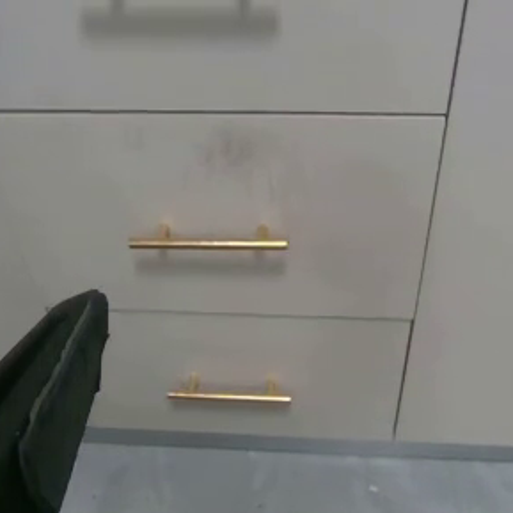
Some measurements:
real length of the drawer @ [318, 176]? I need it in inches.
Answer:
14.8 inches
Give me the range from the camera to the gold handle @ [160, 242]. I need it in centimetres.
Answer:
53.1 centimetres
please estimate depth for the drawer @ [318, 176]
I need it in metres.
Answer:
0.493 metres
